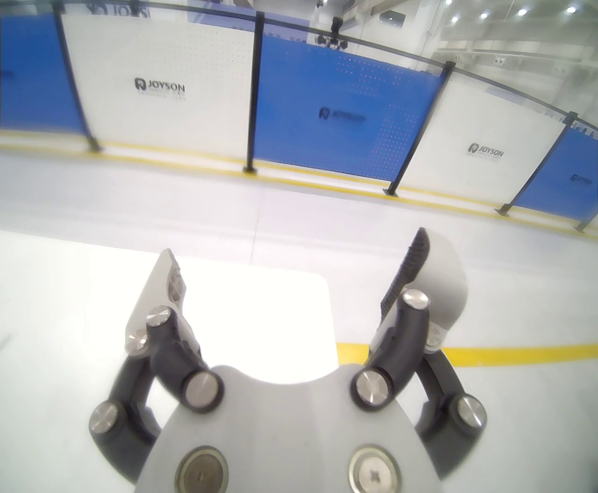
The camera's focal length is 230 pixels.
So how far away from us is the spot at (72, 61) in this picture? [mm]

1546

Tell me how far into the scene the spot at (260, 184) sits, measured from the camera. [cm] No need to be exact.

195

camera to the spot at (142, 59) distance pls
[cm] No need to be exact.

158

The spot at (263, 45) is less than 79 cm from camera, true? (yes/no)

No

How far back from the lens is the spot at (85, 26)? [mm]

1408

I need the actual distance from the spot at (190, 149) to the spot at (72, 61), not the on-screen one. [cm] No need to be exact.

107

